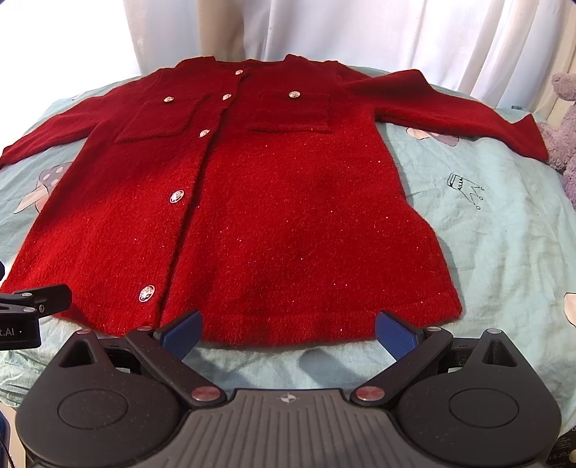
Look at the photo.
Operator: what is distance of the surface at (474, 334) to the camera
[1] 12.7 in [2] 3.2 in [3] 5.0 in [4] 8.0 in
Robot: 4
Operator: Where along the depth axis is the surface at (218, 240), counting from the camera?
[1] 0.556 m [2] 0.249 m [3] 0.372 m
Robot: 2
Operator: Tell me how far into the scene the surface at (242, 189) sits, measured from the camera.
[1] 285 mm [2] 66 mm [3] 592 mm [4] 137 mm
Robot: 1
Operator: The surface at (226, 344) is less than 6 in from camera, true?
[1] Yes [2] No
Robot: 2
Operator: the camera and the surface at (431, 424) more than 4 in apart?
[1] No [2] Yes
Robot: 1
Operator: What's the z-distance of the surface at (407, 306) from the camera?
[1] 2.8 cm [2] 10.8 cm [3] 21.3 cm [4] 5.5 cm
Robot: 3
